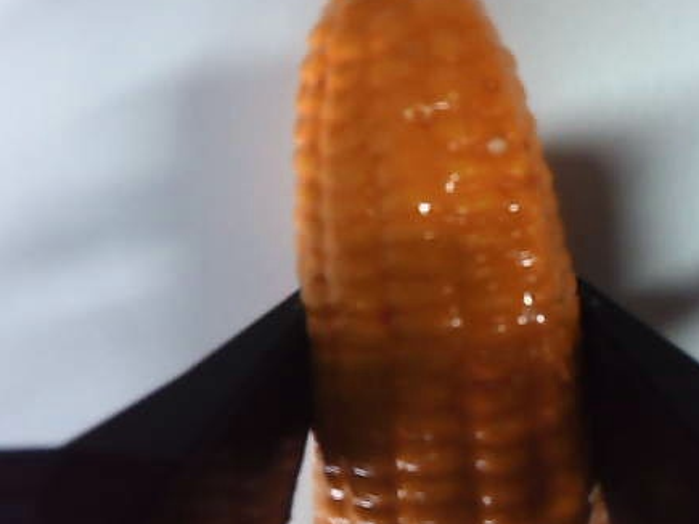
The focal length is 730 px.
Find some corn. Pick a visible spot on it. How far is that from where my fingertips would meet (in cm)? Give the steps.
Where the fingertips would meet: at (445, 306), depth ≈ 13.3 cm
Corn: at (439, 286), depth ≈ 9.8 cm
Ahead = object depth - fingertip depth = 9.8 - 13.3 = -3.5 cm
Right of the fingertips ≈ -0.1 cm
Down from the fingertips ≈ -1.0 cm
Straight-line distance = √(ahead² + right² + down²) = √((-3.5)² + (-0.1)² + (-1.0)²) = 3.6 cm
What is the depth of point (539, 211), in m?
0.103
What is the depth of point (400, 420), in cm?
9.9
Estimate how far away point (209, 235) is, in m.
0.151
